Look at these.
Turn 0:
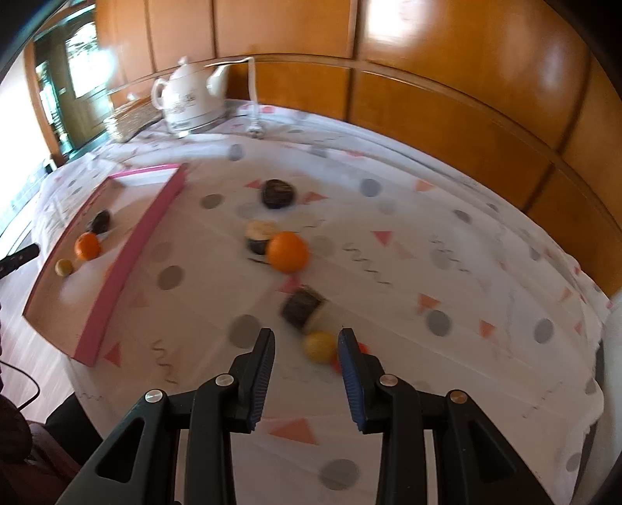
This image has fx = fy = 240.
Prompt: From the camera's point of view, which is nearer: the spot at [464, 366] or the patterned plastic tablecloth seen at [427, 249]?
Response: The spot at [464, 366]

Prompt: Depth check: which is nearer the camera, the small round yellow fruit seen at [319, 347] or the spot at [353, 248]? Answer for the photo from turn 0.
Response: The small round yellow fruit seen at [319, 347]

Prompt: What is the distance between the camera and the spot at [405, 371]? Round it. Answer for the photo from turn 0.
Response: 18 cm

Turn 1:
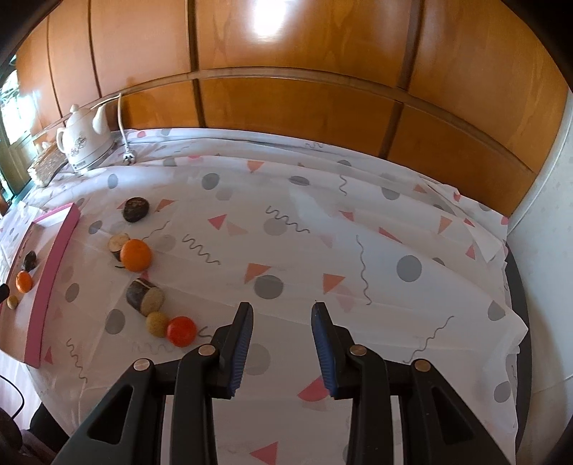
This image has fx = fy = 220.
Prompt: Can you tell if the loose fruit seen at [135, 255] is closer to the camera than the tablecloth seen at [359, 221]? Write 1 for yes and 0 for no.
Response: 1

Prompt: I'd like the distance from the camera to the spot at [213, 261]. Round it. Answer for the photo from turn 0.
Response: 24 cm

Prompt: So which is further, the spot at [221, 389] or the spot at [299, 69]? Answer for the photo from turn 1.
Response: The spot at [299, 69]

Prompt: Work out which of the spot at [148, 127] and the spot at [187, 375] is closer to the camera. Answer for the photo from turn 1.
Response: The spot at [187, 375]

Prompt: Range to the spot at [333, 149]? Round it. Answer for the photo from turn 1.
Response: 37 cm

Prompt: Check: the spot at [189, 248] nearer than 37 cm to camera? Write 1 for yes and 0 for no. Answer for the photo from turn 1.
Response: 1

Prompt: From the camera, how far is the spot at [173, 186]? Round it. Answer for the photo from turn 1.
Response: 32 cm

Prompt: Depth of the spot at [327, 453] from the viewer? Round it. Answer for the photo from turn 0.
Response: 14 cm

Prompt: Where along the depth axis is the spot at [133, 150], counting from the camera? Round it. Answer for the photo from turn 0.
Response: 42 cm

